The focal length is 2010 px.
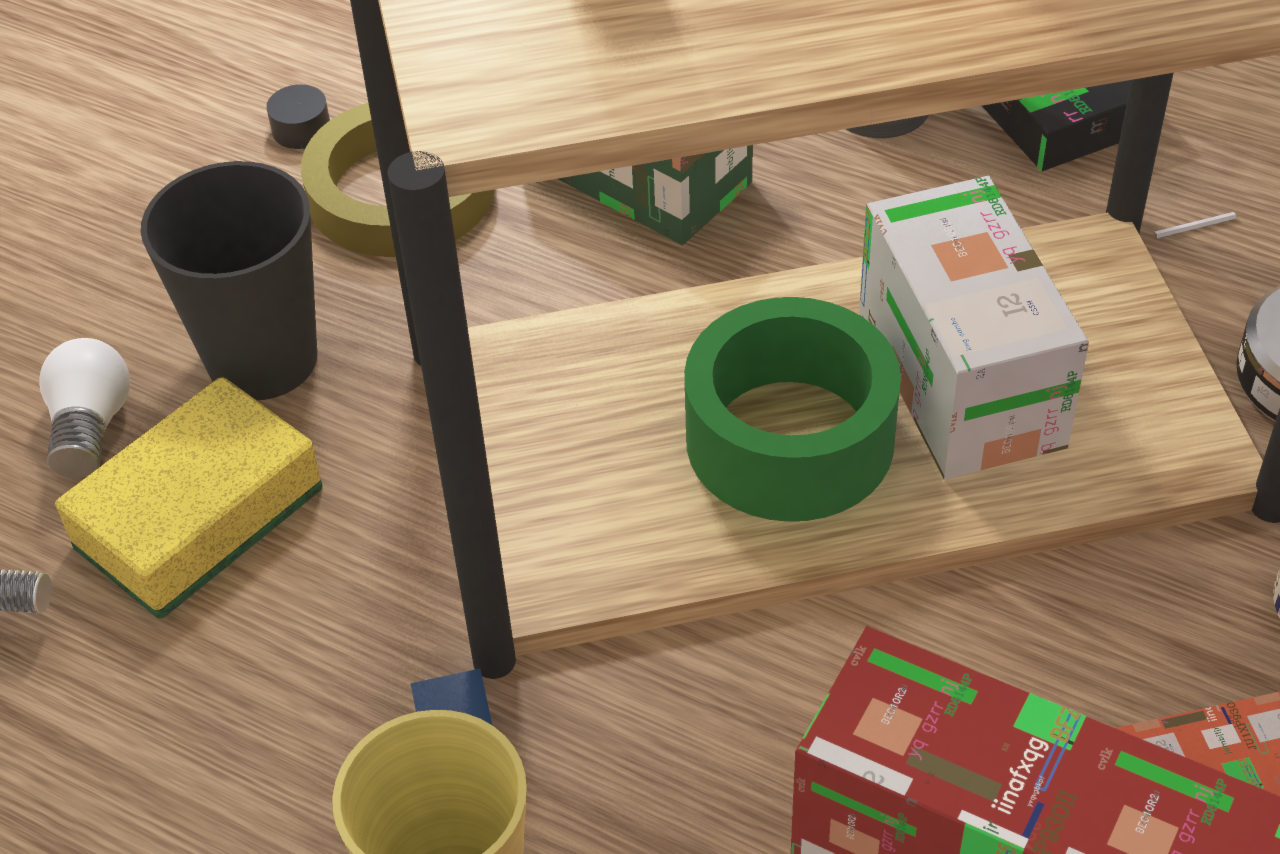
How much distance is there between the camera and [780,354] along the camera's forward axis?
100.3 centimetres

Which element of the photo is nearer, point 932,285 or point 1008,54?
point 1008,54

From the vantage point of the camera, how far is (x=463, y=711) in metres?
0.88

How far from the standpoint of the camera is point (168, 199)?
1.00 m

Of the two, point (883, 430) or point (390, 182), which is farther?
point (883, 430)

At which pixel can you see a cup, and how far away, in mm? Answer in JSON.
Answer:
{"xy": [250, 305], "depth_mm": 979}

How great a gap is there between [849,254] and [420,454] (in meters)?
0.26

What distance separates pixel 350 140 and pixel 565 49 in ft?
1.41

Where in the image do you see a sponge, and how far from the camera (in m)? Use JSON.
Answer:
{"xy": [190, 496], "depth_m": 0.956}

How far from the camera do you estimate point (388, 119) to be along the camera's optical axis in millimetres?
925

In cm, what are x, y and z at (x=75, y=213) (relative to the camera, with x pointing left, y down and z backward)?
(32.0, -12.1, -114.1)

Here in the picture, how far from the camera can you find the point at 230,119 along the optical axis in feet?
3.90

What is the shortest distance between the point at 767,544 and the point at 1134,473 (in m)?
0.18

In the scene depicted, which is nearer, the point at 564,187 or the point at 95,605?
the point at 95,605

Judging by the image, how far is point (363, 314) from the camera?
1.08 meters

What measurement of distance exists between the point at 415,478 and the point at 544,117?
32.9 cm

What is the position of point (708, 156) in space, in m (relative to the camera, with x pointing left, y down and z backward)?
(-0.037, -0.145, -1.081)

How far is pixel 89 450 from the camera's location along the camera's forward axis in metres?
0.99

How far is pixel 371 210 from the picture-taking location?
43.25 inches
